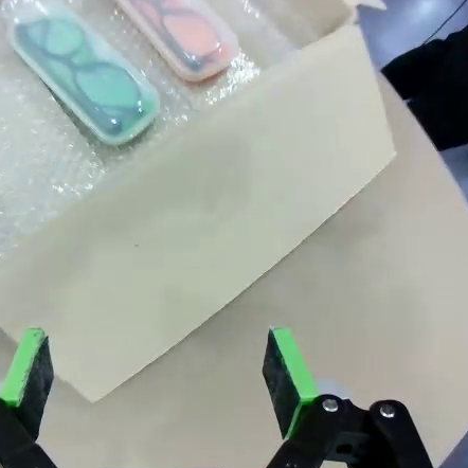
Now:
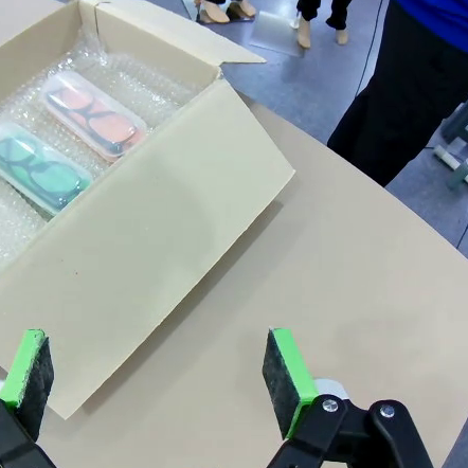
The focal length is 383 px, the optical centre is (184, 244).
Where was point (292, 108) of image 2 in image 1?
hidden
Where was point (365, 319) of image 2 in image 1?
[411, 328]
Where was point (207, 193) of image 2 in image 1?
[309, 164]
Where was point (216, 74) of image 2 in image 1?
[348, 16]
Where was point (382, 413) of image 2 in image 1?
on the gripper
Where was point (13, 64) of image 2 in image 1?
out of view
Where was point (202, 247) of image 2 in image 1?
[288, 228]
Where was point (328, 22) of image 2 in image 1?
out of view
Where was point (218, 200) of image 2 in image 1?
[318, 175]
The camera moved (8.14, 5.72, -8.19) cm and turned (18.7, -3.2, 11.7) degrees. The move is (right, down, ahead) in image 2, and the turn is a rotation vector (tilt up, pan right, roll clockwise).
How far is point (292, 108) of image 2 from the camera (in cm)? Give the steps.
Match in image 1: hidden, so can't triangulate
Estimated depth ~ 165.6 cm
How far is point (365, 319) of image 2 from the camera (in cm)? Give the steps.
Match in image 1: (411, 328)
Lens distortion: too large to triangulate
Estimated depth ~ 36.8 cm
